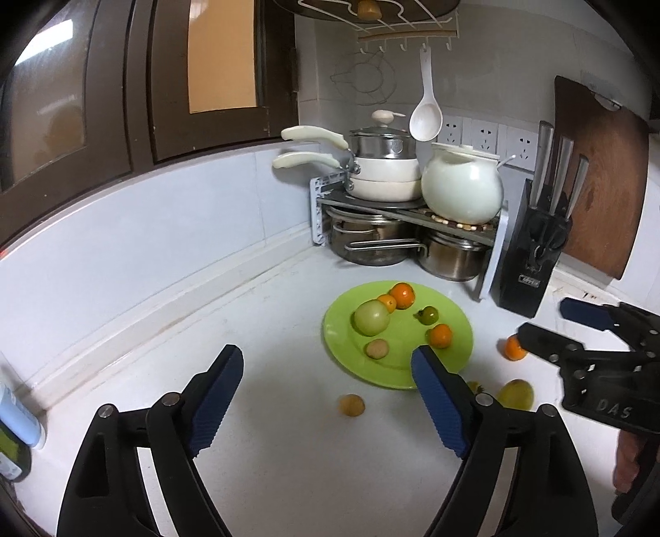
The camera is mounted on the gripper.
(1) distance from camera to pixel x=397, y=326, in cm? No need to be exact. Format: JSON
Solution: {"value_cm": 37}
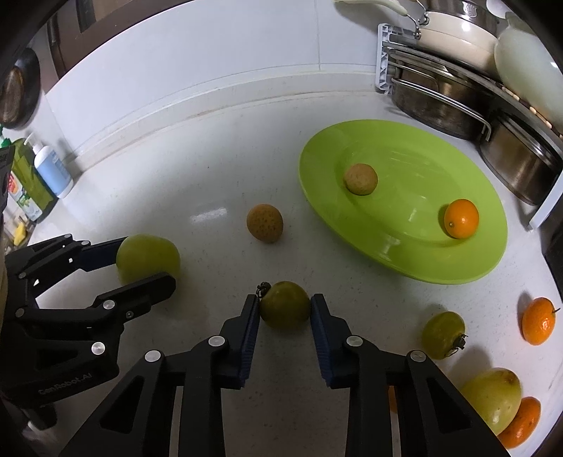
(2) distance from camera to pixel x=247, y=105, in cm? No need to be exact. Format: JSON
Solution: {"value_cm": 34}
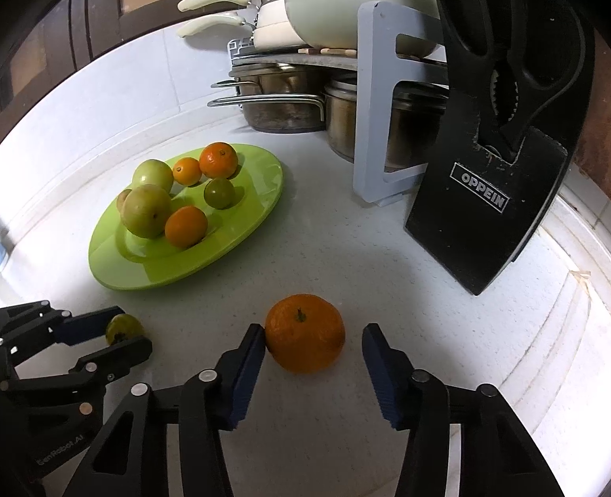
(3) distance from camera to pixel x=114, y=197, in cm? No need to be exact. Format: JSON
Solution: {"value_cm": 28}
